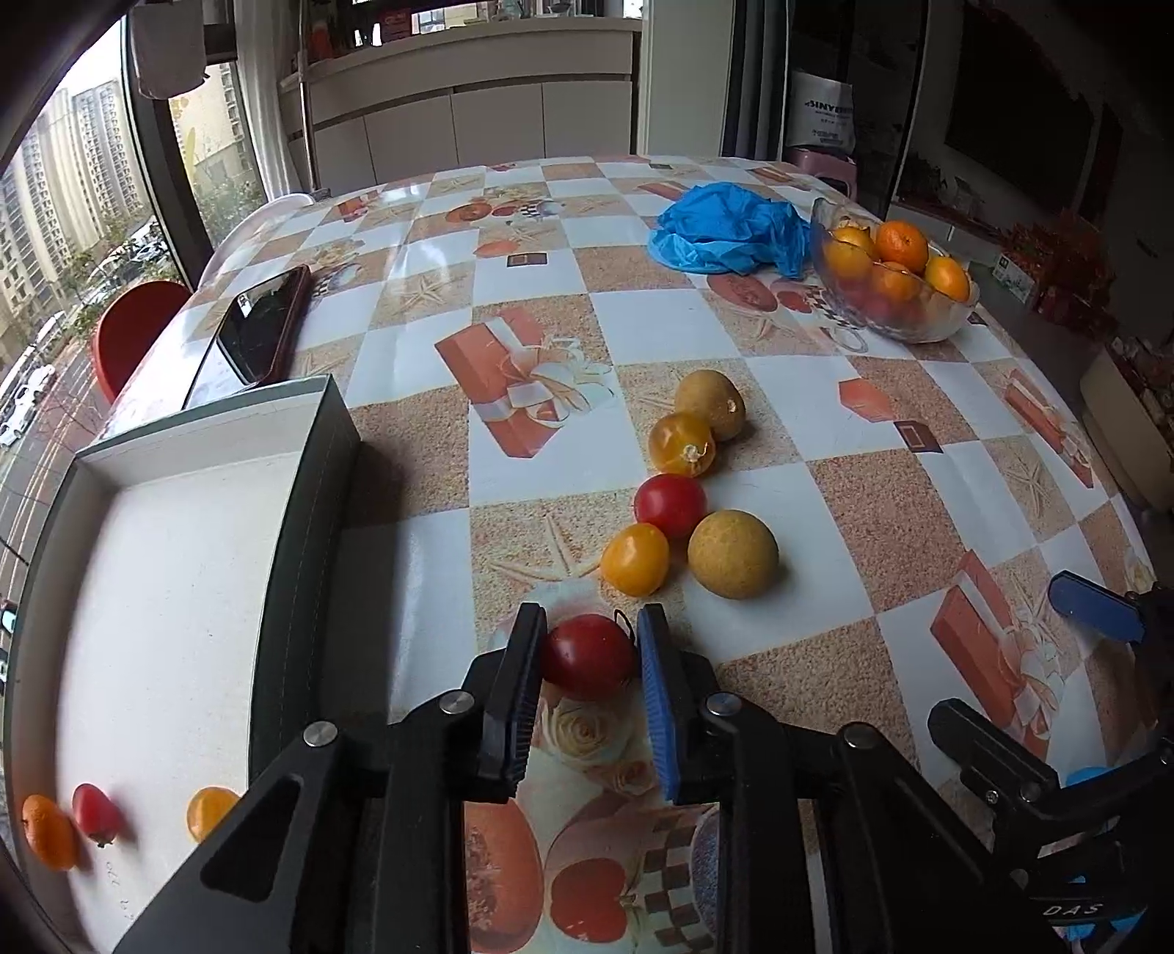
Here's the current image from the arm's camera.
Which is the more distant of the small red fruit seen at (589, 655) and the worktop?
Looks like the worktop.
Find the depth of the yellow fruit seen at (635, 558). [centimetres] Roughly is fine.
13 centimetres or so.
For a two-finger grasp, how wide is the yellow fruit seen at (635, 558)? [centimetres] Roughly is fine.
It's about 2 centimetres across.
